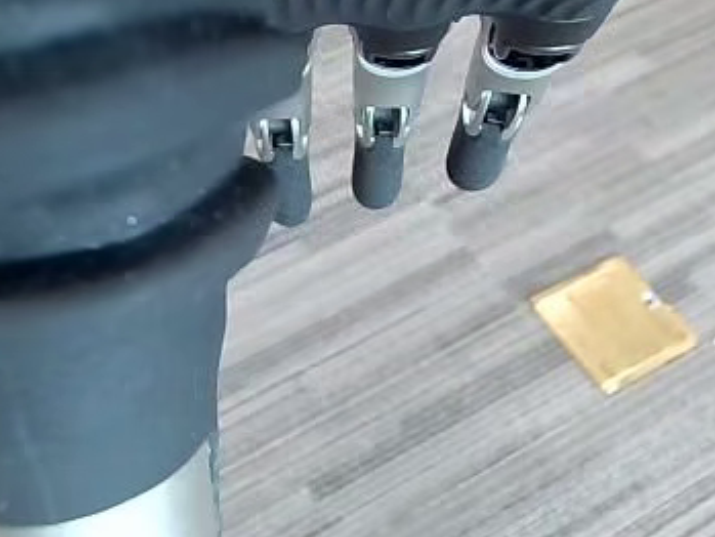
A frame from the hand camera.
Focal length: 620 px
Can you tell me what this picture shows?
A dark robotic hand with metal-jointed fingers hangs over a grey wood-look surface, where a flat yellowish-tan square is lying.
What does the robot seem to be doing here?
It may be getting ready to reach for the flat square, though its fingers aren't touching anything yet.
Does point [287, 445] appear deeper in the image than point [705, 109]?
no
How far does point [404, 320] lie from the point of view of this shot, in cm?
around 62.9cm
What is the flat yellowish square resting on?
It is resting on a grey surface with a wood-grain pattern.
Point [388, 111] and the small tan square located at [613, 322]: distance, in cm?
around 53.8cm
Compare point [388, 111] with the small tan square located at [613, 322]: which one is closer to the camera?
point [388, 111]
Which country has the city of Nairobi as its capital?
Nairobi is the capital of Kenya.
